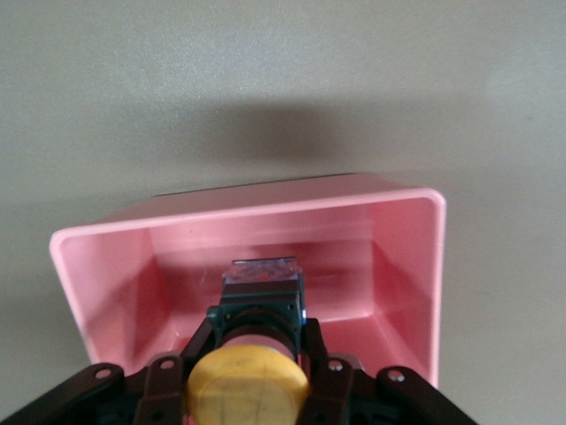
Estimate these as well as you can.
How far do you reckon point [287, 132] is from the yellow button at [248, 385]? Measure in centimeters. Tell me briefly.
About 12.6 cm apart.
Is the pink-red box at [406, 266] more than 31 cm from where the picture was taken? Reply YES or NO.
NO
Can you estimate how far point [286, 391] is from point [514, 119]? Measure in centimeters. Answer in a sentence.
It comes to 18.5 cm.
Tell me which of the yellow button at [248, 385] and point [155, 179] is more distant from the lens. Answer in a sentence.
The farther one is point [155, 179].
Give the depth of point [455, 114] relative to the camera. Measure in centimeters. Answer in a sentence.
I'd estimate 18.4 cm.
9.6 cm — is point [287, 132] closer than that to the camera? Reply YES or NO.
NO
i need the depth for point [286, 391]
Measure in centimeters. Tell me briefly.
Maybe 9.7 cm.
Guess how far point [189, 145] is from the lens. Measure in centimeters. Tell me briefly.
18.1 cm.
